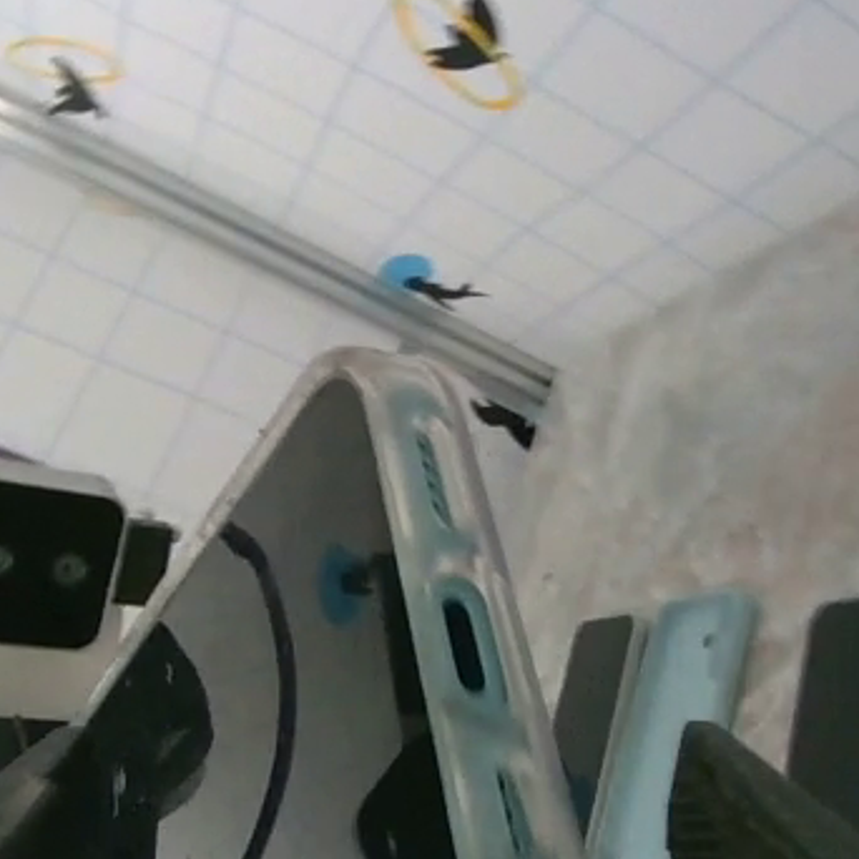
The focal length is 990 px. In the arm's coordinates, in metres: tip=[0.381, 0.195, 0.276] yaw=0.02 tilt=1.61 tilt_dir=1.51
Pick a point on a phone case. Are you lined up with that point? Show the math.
Phone case: pixel (689, 679)
Going straight down, the gripper lands at: (387, 777)
Error right in the image ≈ -0.136 m (measured parallel to the ground, though from here the point appears right of the landing spot)
Error up in the image ≈ 0.348 m
Image right, in the arm's axes = (cos(yaw), sin(yaw)) = (cos(0.02), sin(0.02)) = (1.000, 0.020)
Image up, in the arm's axes = (-sin(yaw), cos(yaw)) = (-0.020, 1.000)
Move = error right × image right + error up × image up = -0.136 × (1.000, 0.020) + 0.348 × (-0.020, 1.000) = (-0.143, 0.345) m
Target = tip + move = (0.381, 0.195) + (-0.143, 0.345) = (0.238, 0.540) m
Length of the move = √((-0.143)² + 0.345²) = 0.373 m
Lined up (within 0.02 m)? 0.373 ≥ 0.02, so no
